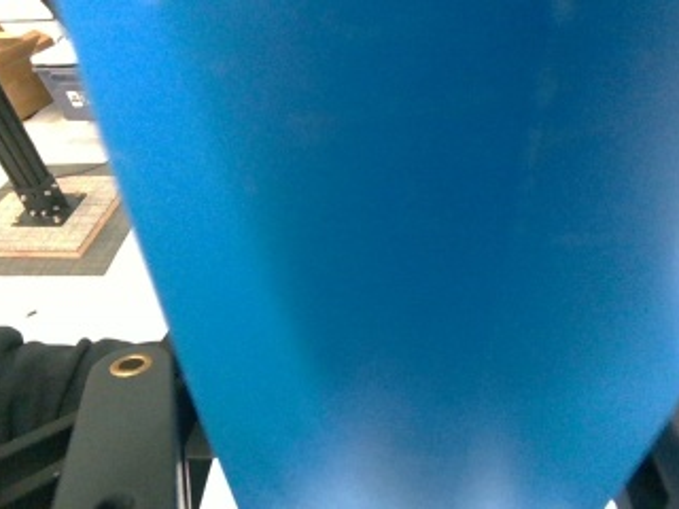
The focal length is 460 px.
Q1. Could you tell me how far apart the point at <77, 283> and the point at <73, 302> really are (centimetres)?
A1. 8 centimeters

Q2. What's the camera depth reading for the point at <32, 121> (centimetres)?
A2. 219 centimeters

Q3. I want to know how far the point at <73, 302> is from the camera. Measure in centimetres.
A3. 128 centimeters

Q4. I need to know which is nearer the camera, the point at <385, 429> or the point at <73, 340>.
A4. the point at <385, 429>

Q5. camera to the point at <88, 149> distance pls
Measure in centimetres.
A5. 194 centimeters

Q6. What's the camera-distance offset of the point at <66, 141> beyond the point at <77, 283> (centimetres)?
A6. 67 centimeters

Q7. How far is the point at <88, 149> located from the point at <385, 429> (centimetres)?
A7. 221 centimeters

